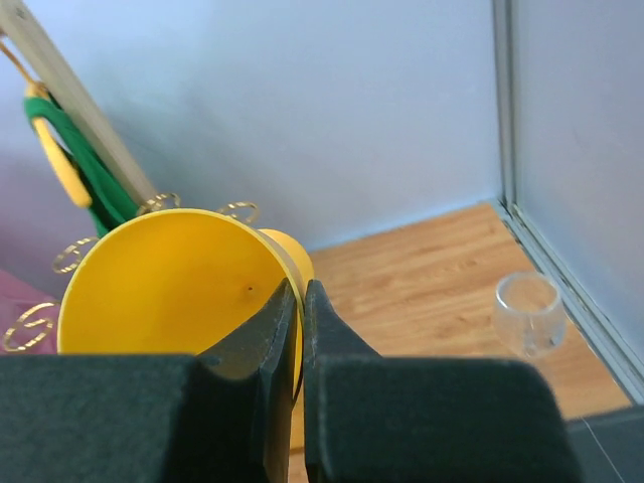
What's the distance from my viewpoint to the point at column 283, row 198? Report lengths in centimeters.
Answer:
80.1
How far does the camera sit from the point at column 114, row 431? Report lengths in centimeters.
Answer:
3.1
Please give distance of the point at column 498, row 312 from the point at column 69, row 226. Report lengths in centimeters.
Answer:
83.2
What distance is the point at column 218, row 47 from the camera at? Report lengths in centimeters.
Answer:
63.0
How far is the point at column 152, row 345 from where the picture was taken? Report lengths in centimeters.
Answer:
16.0
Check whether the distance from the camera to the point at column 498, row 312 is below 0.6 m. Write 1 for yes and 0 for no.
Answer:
1
